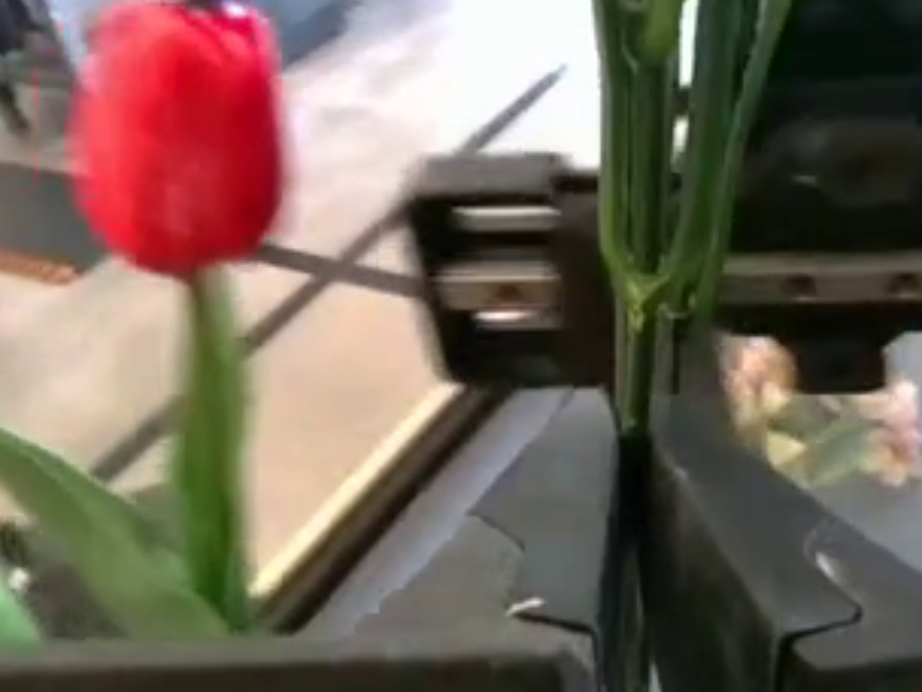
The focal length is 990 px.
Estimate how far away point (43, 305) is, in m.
2.48
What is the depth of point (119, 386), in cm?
212.4
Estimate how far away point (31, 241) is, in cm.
277.3
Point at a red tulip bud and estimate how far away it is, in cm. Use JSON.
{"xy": [177, 113], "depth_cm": 15.5}
